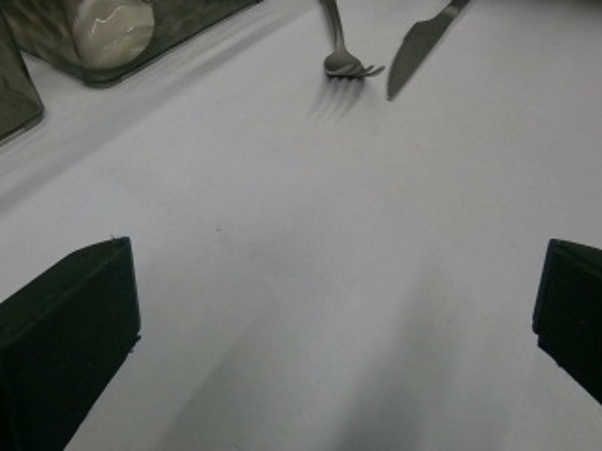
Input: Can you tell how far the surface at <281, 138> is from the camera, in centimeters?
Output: I'd estimate 19.2 cm.
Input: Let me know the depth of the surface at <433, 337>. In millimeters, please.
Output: It's about 137 mm away.
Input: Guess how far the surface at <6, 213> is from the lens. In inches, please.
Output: Somewhere near 5.9 in.
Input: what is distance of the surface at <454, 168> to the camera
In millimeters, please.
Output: It's about 192 mm away.
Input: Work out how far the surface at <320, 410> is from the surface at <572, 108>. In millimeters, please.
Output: About 228 mm, straight-line.
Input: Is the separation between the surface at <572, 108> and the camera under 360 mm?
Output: Yes.
